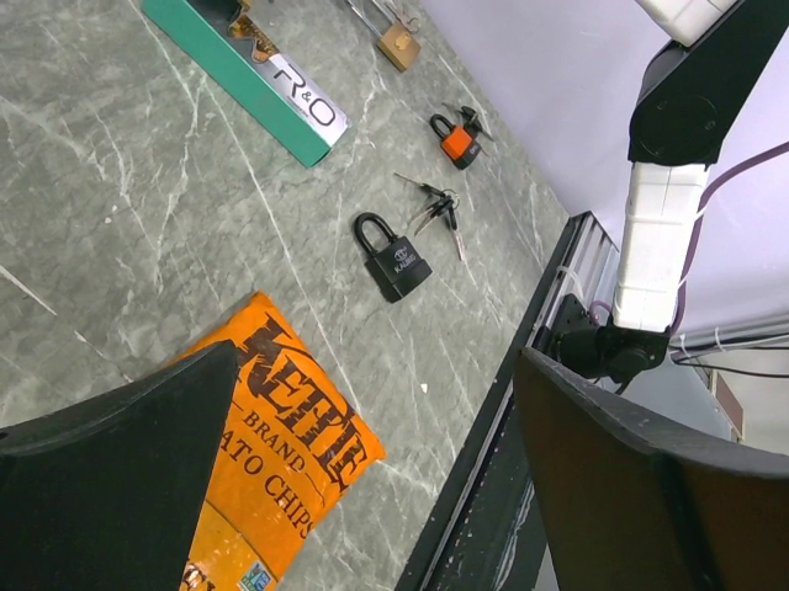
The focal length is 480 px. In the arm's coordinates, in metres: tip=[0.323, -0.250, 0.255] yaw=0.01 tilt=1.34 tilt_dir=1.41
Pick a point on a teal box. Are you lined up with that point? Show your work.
Teal box: at (215, 31)
Going straight down, the gripper lands at: (175, 431)
Offset right in the picture ≈ -0.039 m (measured in the arm's xy plane; from this camera angle, the point appears right of the landing spot)
Offset up in the picture ≈ 0.306 m
Picture right, in the arm's axes = (cos(yaw), sin(yaw)) = (cos(0.01), sin(0.01)) = (1.000, 0.010)
Picture up, in the arm's axes = (-sin(yaw), cos(yaw)) = (-0.010, 1.000)
Move = offset right × picture right + offset up × picture up = -0.039 × (1.000, 0.010) + 0.306 × (-0.010, 1.000) = (-0.042, 0.306) m
Goal = tip + move = (0.323, -0.250) + (-0.042, 0.306) = (0.281, 0.056) m
Length of the move = √((-0.042)² + 0.306²) = 0.309 m
Lined up (within 0.02 m)? 0.309 ≥ 0.02, so no
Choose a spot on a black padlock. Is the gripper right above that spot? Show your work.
Black padlock: at (398, 270)
Going straight down, the gripper lands at: (175, 431)
Offset right in the picture ≈ 0.168 m
Offset up in the picture ≈ 0.162 m
Picture right, in the arm's axes = (cos(yaw), sin(yaw)) = (cos(0.01), sin(0.01)) = (1.000, 0.010)
Picture up, in the arm's axes = (-sin(yaw), cos(yaw)) = (-0.010, 1.000)
Move = offset right × picture right + offset up × picture up = 0.168 × (1.000, 0.010) + 0.162 × (-0.010, 1.000) = (0.166, 0.164) m
Goal = tip + move = (0.323, -0.250) + (0.166, 0.164) = (0.489, -0.086) m
Length of the move = √(0.166² + 0.164²) = 0.233 m
Lined up (within 0.02 m)? 0.233 ≥ 0.02, so no
